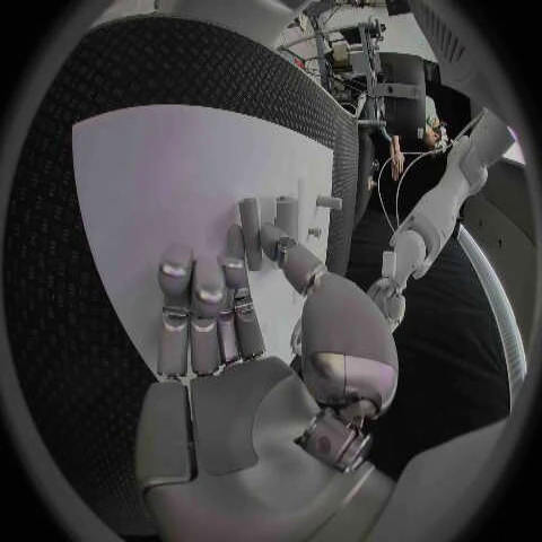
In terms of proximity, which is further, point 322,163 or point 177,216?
point 322,163

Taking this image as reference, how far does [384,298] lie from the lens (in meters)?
0.31

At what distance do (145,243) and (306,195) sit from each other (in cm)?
21.0

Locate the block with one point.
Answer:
[250,218]

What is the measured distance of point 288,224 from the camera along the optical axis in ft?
0.50

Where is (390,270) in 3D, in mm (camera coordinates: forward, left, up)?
(274, -276, -1)

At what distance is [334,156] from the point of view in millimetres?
297

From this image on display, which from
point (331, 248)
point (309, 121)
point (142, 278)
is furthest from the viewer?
point (331, 248)

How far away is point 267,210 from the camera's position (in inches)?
6.39

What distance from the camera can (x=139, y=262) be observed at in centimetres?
8.0

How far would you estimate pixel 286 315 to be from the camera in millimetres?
262

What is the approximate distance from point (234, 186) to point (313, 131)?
18.4cm

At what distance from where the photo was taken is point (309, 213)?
236 mm

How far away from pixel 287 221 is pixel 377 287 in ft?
1.12

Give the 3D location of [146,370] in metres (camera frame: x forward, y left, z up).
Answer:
(0.093, 0.103, -0.069)

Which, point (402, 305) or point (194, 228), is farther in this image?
point (402, 305)

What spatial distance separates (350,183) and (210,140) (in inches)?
20.77

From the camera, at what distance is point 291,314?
0.916 feet
